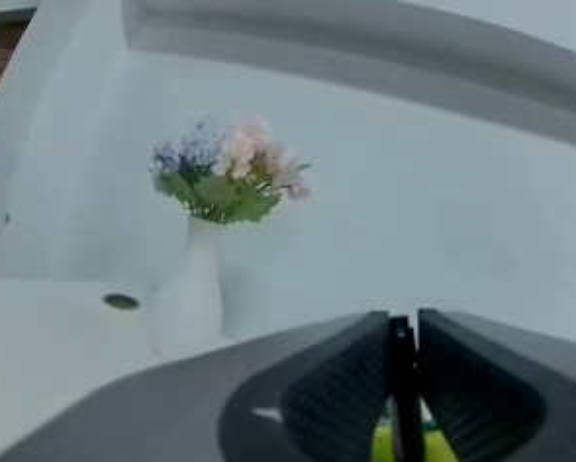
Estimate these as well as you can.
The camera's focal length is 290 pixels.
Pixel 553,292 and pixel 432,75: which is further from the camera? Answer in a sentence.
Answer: Checking pixel 553,292 against pixel 432,75, the farther from the camera turns out to be pixel 432,75.
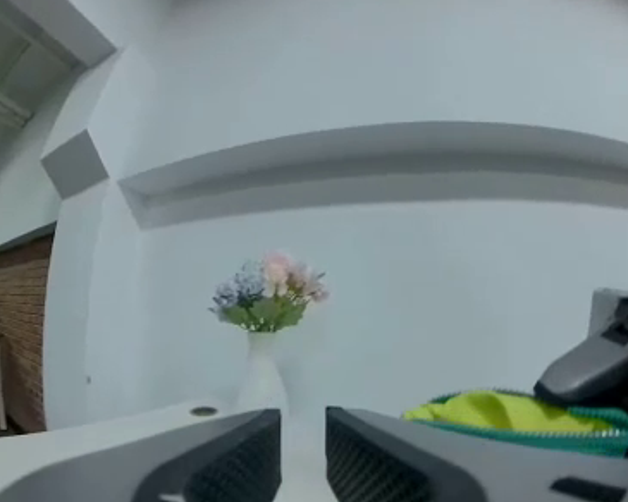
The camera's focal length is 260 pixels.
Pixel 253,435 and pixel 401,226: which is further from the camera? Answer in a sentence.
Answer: Checking pixel 253,435 against pixel 401,226, the farther from the camera turns out to be pixel 401,226.
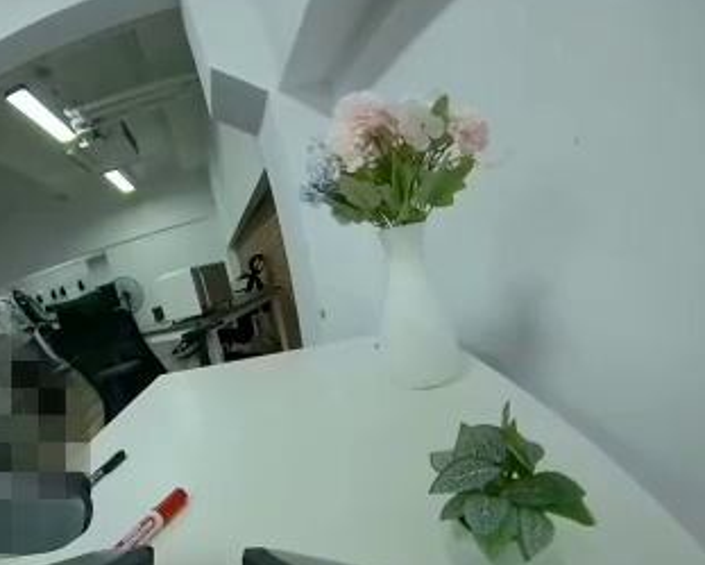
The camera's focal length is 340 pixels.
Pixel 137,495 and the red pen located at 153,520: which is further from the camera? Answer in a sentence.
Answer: Checking pixel 137,495 against the red pen located at 153,520, the farther from the camera turns out to be pixel 137,495.
